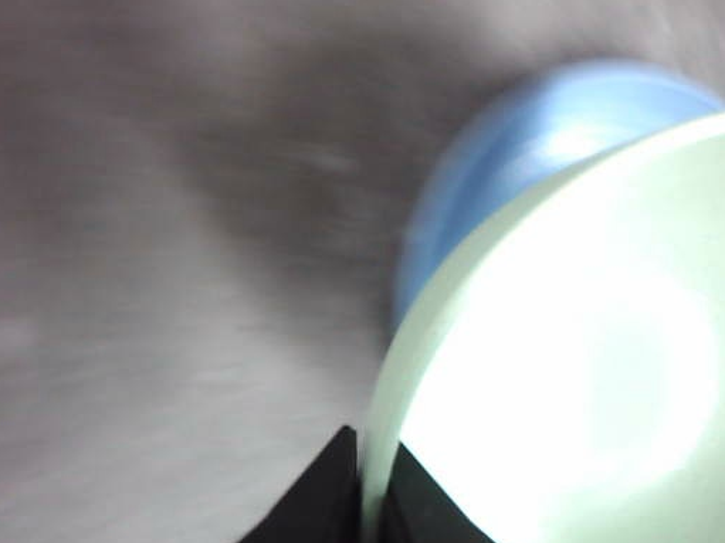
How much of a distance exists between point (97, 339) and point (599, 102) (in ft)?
0.70

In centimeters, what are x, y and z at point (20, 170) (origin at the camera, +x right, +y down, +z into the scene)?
(-11.2, -3.3, 21.4)

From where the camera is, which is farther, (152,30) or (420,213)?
(420,213)

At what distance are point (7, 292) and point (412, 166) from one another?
151 mm

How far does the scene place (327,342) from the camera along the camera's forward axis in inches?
9.65

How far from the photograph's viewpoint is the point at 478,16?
0.27 metres

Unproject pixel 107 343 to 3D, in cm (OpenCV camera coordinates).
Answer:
(-8.7, 2.5, 22.0)

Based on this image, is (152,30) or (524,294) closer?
(524,294)

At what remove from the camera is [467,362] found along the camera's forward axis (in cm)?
13.8

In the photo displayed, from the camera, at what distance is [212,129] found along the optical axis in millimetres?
235

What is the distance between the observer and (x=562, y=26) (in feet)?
0.93

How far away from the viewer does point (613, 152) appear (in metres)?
0.09

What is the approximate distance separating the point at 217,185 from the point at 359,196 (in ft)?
0.18

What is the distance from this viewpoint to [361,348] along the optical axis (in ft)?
0.82

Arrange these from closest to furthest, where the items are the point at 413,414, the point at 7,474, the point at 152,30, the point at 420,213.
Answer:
the point at 413,414
the point at 7,474
the point at 152,30
the point at 420,213

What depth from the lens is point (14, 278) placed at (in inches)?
8.36

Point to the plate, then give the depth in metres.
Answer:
(528,160), 0.266 metres

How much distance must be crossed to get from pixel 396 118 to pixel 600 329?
13.7 cm
